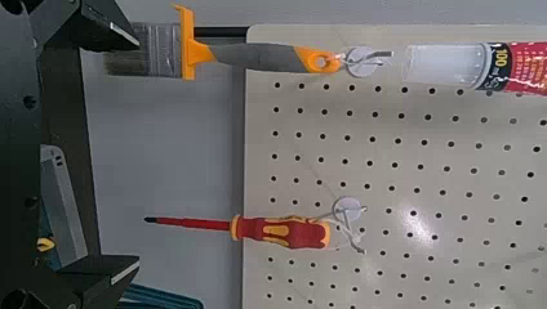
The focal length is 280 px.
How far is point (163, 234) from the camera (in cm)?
43.8
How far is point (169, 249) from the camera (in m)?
0.442
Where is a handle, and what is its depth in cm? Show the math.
Location: (294, 232)
Edge pixels: (231, 232), (329, 232)
Apparent span = 329 - 231 = 98 px
Physical span: about 9.6 cm
Depth = focal length * physical span / apparent span = 280 * 9.6 / 98 = 27.4 cm
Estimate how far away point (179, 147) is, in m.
0.402
